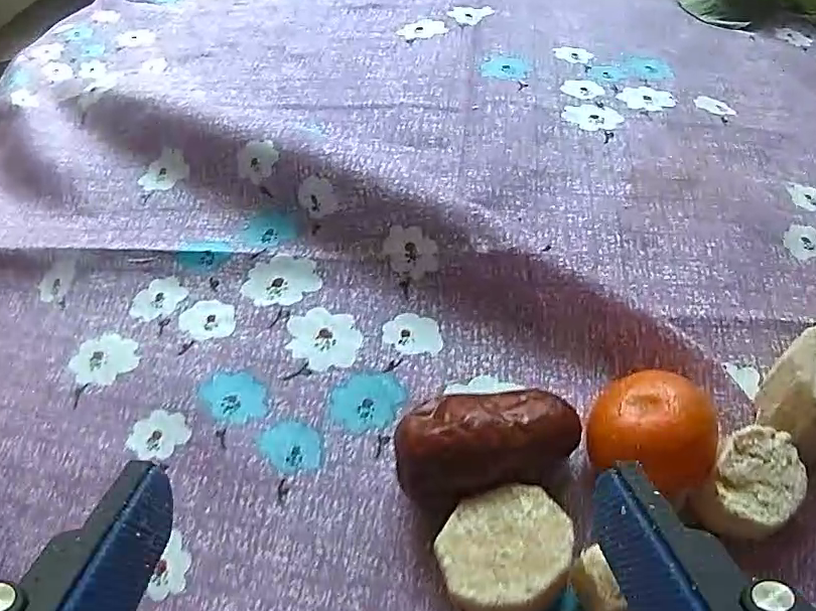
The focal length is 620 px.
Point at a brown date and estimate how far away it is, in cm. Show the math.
Position in the image: (461, 445)
Opposite edges: (473, 395), (499, 485)
Apparent size = √((499 - 473)² + (485 - 395)²) = 94 px
Physical size ≈ 2.3 cm
Depth = focal length × physical size / apparent size = 620 × 2.3 / 94 = 15.2 cm
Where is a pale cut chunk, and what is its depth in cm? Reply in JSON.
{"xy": [506, 545], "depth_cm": 13.0}
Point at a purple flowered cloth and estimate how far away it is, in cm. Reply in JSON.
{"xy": [344, 163], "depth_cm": 22.0}
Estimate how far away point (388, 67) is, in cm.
30.3
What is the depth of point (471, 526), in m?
0.135
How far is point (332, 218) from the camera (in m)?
0.223
